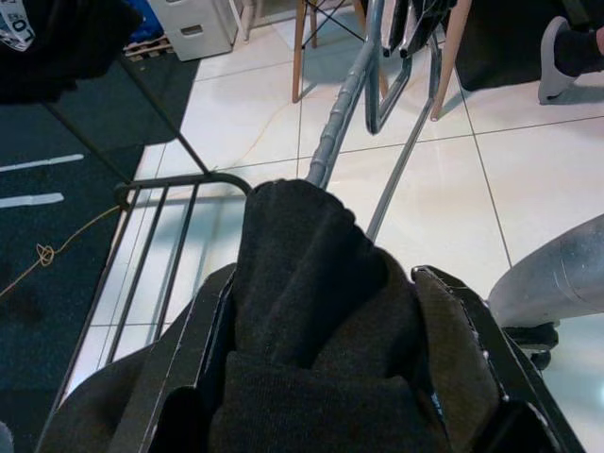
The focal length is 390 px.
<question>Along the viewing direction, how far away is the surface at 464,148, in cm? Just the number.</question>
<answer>115.5</answer>
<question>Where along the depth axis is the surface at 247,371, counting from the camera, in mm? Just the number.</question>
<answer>70</answer>
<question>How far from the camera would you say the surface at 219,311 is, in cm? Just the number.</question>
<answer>8.1</answer>
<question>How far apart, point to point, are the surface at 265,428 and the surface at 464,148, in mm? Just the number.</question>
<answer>1224</answer>
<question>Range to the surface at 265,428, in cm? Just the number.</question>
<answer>6.5</answer>
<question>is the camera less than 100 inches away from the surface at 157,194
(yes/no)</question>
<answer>yes</answer>
